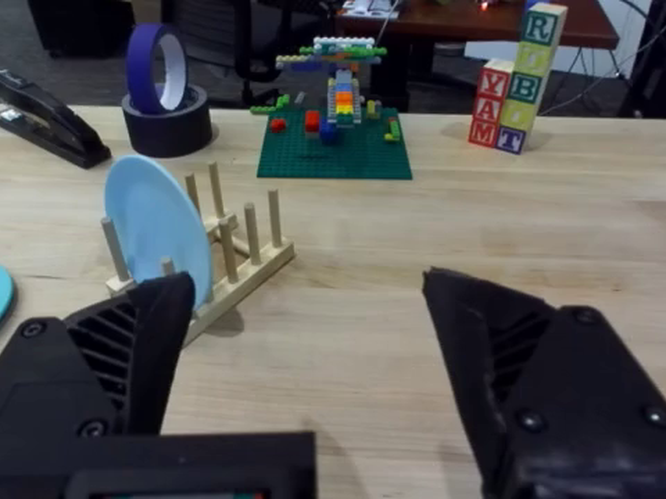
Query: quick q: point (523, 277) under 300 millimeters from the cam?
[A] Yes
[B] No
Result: [B] No
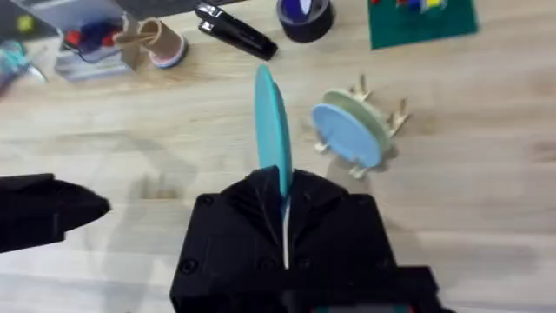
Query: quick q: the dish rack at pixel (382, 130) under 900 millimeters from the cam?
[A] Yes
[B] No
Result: [A] Yes
